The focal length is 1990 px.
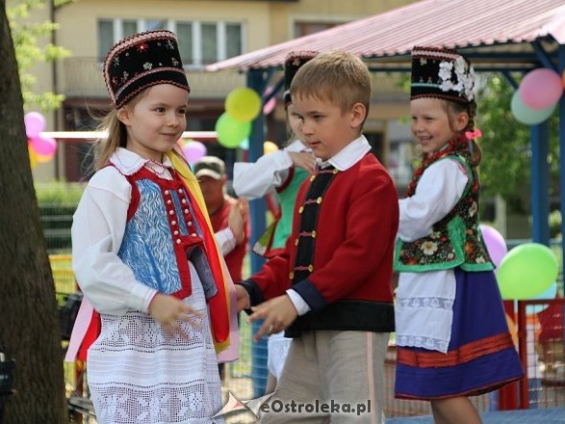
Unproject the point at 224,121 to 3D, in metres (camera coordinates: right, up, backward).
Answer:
(-0.51, 0.80, -17.60)

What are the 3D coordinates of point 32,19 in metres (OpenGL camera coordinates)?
(-6.50, 4.98, -51.68)

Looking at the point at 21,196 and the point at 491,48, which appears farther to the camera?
the point at 491,48

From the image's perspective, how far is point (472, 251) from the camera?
8015 mm

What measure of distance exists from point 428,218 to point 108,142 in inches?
76.2

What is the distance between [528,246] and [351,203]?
6.89 metres

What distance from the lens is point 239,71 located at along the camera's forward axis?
55.8ft

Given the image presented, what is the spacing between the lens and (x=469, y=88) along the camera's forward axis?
827 cm

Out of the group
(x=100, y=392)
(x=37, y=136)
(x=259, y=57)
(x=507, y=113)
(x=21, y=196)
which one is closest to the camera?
(x=100, y=392)

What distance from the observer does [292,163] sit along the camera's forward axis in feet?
27.1

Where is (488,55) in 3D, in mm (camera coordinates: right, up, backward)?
(1710, 1299, -16525)

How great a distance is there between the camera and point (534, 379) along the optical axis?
36.6 feet

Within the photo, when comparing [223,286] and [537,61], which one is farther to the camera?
[537,61]

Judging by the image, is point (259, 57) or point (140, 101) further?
point (259, 57)

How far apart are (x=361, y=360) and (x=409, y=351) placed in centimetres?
173

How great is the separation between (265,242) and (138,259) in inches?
92.2

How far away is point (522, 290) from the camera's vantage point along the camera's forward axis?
42.3ft

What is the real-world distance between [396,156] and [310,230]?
54.7 meters

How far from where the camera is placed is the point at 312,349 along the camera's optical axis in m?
6.57

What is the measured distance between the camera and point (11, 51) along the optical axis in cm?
810

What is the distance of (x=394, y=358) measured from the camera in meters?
13.7

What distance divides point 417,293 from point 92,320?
2.20 m

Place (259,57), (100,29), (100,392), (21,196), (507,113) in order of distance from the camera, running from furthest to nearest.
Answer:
(100,29), (507,113), (259,57), (21,196), (100,392)
